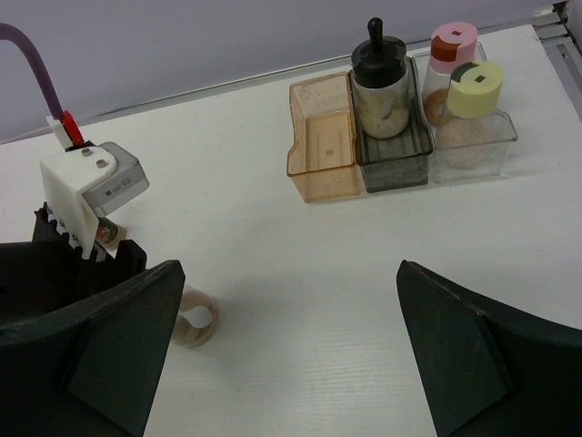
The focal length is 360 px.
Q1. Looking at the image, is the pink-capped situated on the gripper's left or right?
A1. Right

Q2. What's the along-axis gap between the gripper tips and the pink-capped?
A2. 12.0 inches

